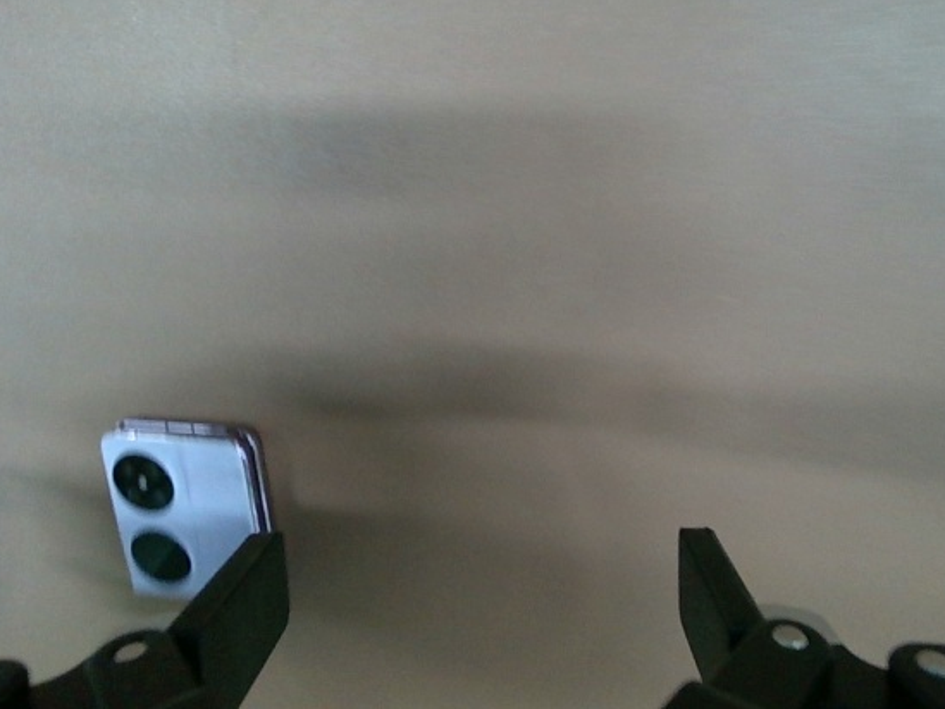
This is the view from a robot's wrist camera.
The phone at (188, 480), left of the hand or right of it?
Should be left.

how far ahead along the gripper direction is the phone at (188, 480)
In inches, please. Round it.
Looks like 5 in.

